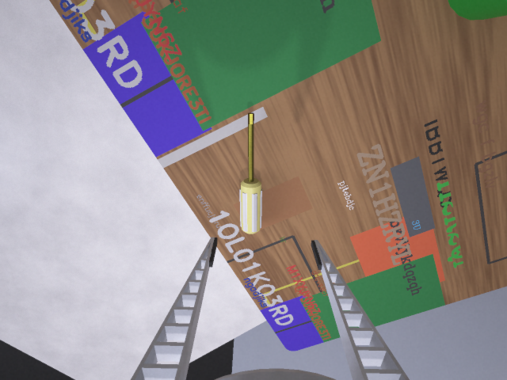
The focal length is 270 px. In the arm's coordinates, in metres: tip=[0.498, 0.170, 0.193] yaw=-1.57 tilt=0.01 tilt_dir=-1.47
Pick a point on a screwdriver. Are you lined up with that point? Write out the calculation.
Screwdriver: pixel (250, 189)
Where the gripper would land: (260, 187)
Gap right in the image ≈ -0.011 m
Gap up in the image ≈ 0.000 m
Image right, in the arm's axes = (cos(yaw), sin(yaw)) = (cos(-1.57), sin(-1.57)) = (0.001, -1.000)
Image up, in the arm's axes = (-sin(yaw), cos(yaw)) = (1.000, 0.001)
Move = gap right * image right + gap up * image up = -0.011 * (0.001, -1.000) + 0.000 * (1.000, 0.001) = (0.000, 0.011) m
Goal = tip + move = (0.498, 0.170) + (0.000, 0.011) = (0.498, 0.181) m
Distance to move = sqrt(0.000^2 + 0.011^2) = 0.011 m
Lined up (within 0.02 m)? 0.011 < 0.02, so yes
